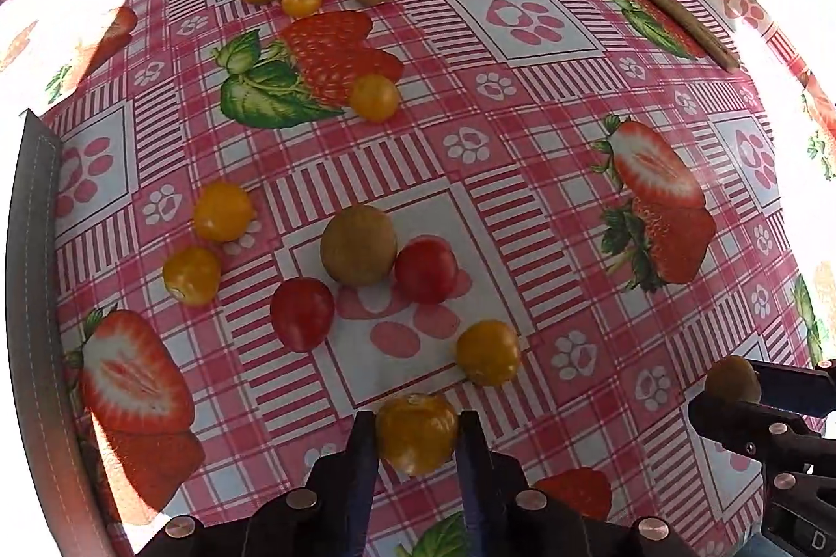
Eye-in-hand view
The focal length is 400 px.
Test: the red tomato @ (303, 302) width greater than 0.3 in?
yes
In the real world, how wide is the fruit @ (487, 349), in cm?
2.0 cm wide.
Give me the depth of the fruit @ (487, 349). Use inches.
The camera is 4.8 in from the fruit @ (487, 349).
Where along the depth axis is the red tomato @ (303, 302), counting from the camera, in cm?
I'd estimate 11.8 cm.
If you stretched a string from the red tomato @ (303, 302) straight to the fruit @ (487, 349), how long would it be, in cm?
About 5.8 cm apart.
